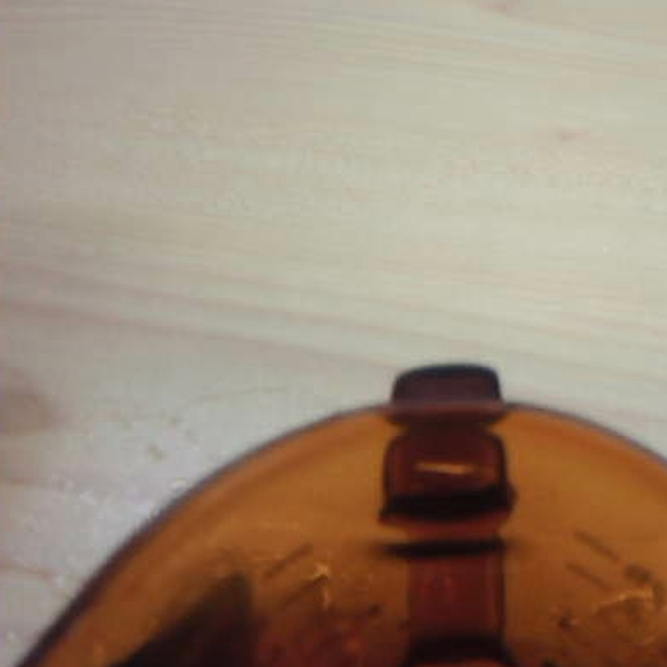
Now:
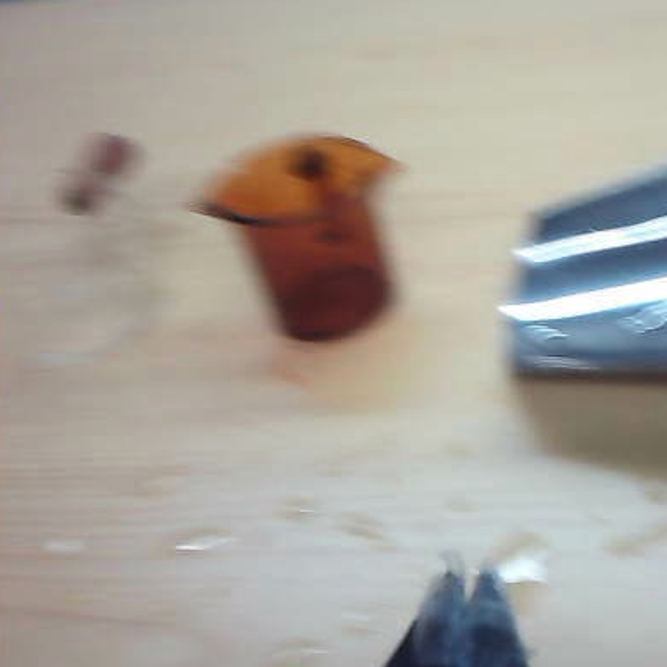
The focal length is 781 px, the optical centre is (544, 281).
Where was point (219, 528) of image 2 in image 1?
out of view
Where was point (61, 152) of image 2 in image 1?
out of view
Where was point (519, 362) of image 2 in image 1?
out of view
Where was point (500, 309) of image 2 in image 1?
out of view
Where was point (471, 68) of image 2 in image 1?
out of view
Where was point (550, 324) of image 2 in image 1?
out of view
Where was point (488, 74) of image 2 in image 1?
out of view
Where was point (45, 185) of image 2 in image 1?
out of view
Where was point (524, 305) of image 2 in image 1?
out of view
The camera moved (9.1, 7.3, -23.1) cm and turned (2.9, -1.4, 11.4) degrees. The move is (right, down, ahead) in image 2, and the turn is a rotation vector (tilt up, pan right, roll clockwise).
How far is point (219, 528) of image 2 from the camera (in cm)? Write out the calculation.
In image 1: out of view, so can't triangulate
Depth by eye: about 24.2 cm
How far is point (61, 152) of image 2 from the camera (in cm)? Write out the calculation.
In image 1: out of view, so can't triangulate
Depth by eye: about 45.1 cm
